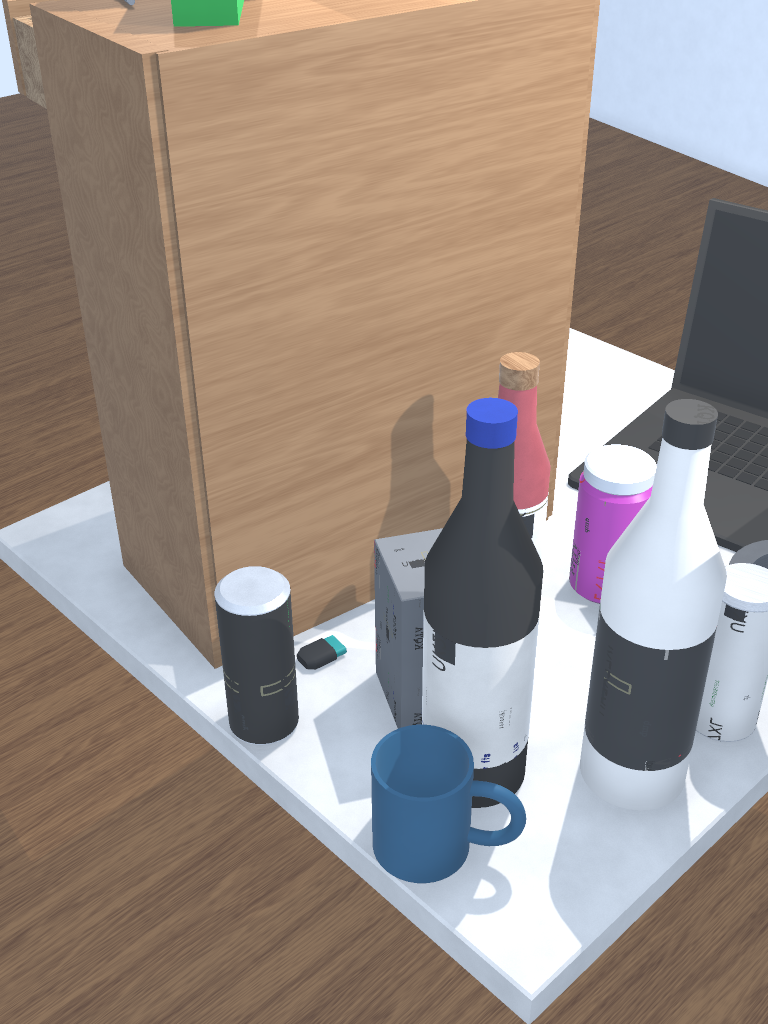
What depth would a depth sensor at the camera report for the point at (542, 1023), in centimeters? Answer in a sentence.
The camera is 157.6 cm from the point at (542, 1023).
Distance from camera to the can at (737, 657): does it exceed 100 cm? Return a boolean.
False
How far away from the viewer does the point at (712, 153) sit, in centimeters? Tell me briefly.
439.9 cm.
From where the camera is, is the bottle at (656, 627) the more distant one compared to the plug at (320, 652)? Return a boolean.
False
